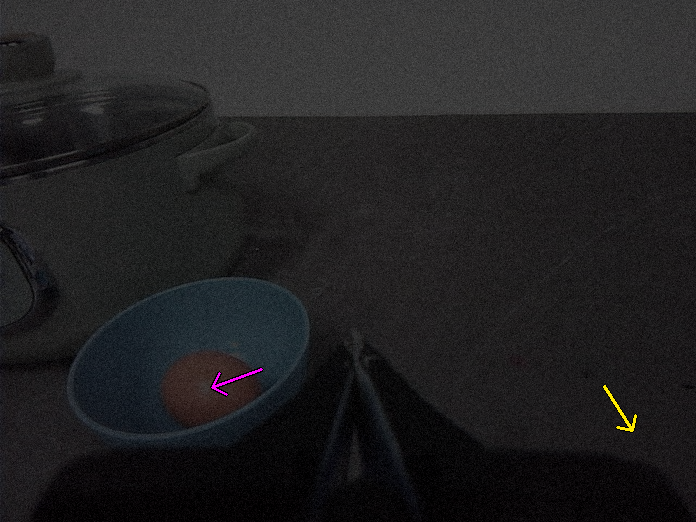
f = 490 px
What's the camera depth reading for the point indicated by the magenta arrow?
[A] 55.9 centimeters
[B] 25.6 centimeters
[B] 25.6 centimeters
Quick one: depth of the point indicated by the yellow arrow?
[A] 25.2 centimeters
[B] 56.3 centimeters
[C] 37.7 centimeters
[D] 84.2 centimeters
[A] 25.2 centimeters
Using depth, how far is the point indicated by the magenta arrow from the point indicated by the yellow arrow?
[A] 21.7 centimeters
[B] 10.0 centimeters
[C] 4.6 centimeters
[A] 21.7 centimeters
